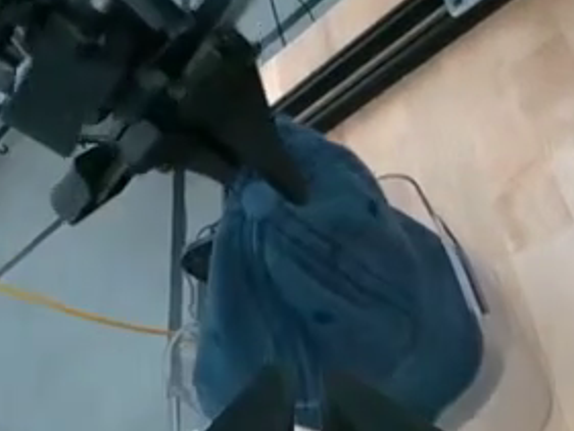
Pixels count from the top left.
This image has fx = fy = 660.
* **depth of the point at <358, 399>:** 89 mm
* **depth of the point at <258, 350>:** 336 mm
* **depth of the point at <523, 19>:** 572 mm
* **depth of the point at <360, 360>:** 353 mm
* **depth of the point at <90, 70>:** 272 mm
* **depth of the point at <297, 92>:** 728 mm
